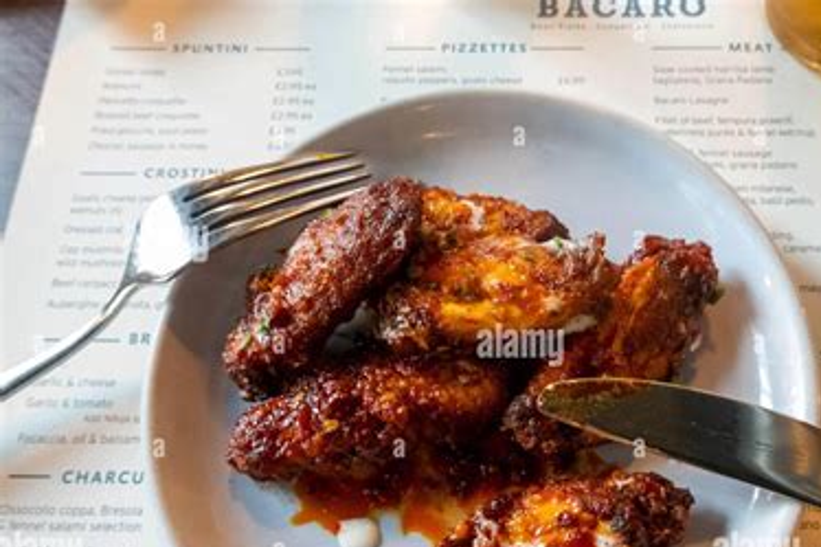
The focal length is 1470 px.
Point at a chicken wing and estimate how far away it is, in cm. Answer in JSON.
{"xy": [367, 416], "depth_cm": 41.4}
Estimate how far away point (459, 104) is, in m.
0.469
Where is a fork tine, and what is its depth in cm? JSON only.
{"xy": [262, 187], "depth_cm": 45.0}
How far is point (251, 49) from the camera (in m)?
0.515
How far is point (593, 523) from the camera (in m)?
0.398
